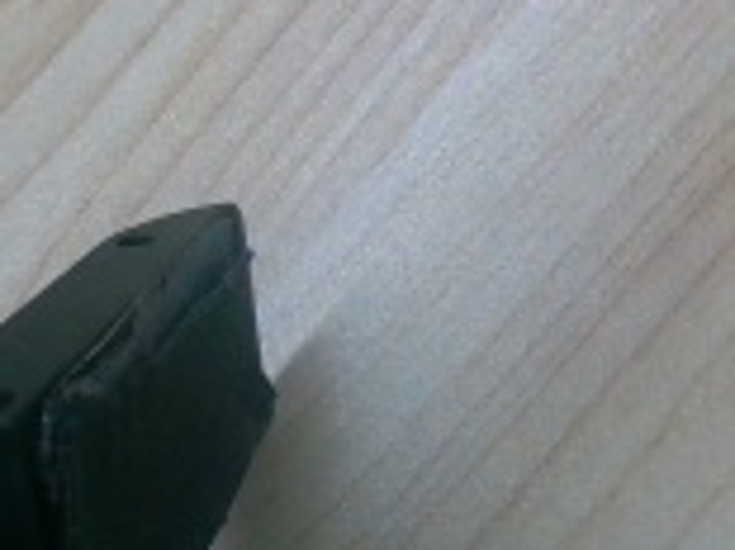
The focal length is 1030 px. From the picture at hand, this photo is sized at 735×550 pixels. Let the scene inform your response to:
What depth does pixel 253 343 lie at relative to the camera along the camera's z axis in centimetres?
9.7

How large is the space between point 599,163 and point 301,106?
3.5 cm

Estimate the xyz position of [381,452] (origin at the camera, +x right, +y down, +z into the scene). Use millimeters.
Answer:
(2, 17, 102)

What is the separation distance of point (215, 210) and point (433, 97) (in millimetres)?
36

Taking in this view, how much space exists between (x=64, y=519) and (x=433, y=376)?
0.045 metres

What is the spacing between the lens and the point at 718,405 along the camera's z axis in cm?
9.7

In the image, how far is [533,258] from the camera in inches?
4.22

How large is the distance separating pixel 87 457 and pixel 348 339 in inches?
1.67

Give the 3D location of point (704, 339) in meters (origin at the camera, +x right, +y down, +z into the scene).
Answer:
(0.034, 0.006, 0.100)

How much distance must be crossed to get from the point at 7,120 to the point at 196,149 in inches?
0.89

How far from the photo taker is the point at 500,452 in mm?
99

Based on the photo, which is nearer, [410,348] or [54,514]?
[54,514]

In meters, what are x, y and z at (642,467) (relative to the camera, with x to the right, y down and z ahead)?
(0.026, 0.018, 0.096)

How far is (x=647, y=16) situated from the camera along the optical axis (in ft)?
0.387

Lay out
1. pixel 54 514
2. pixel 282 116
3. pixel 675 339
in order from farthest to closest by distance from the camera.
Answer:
pixel 282 116
pixel 675 339
pixel 54 514

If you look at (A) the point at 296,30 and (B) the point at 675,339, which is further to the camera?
(A) the point at 296,30

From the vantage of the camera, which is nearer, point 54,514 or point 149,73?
point 54,514

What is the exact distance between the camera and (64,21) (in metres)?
0.132

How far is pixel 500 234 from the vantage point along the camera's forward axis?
4.30 inches

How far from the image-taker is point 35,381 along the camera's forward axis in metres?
0.068

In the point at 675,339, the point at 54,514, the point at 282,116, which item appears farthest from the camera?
the point at 282,116

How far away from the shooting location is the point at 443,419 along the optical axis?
102mm
